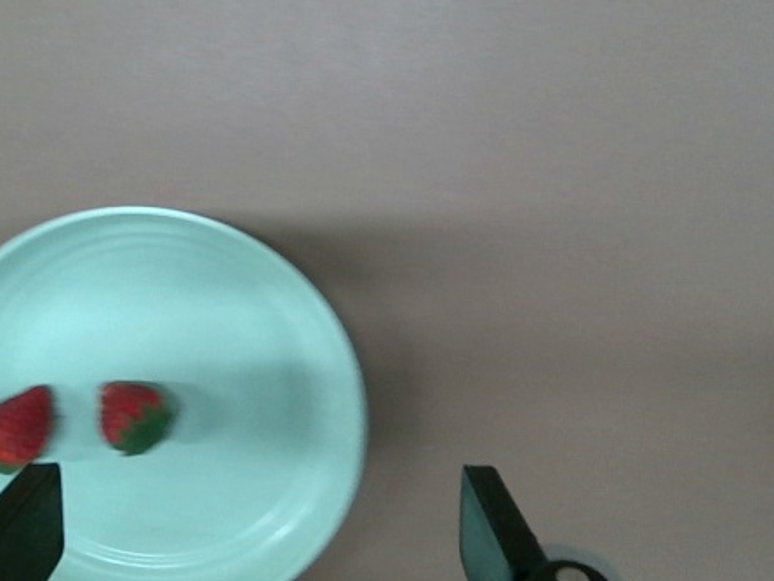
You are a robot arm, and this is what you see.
If the gripper must move toward the red strawberry seen at [16, 427], should it shift right or left in the camera image?
A: right B: left
B: left
Should someone who says the red strawberry seen at [16, 427] appears left of the gripper in the wrist camera view be corrected?
A: no B: yes
A: no
